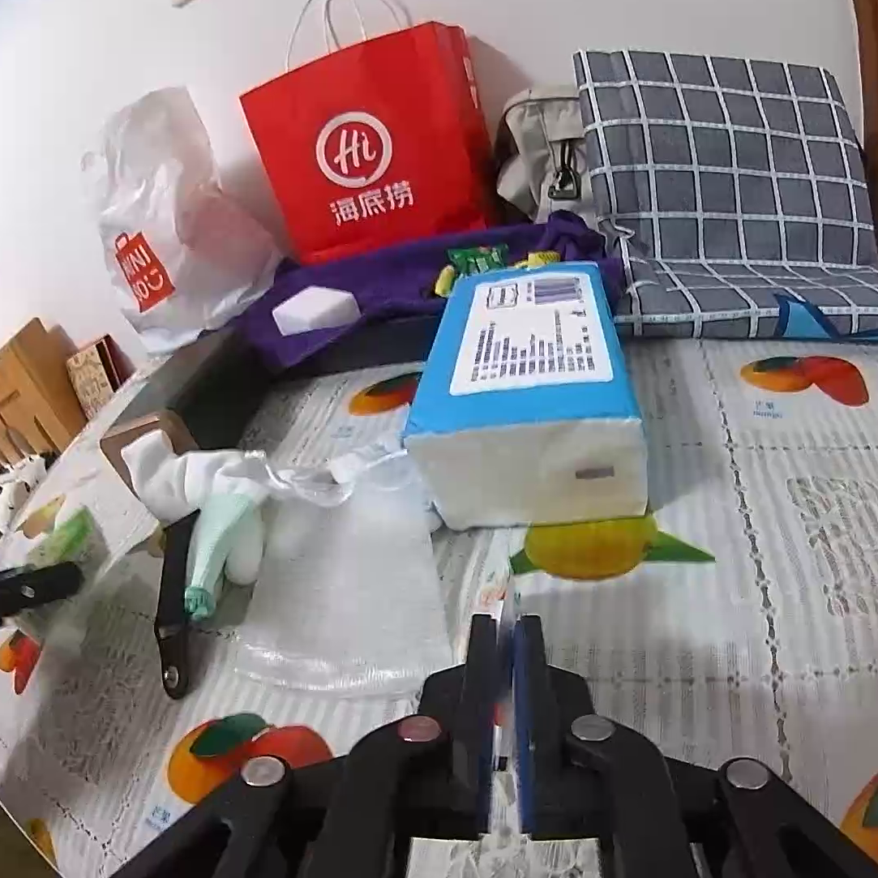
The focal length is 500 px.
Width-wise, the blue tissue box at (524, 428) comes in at 3.3 inches.
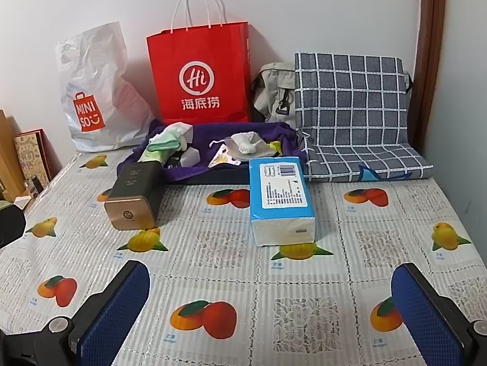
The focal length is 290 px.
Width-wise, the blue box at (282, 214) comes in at 3.3 inches.
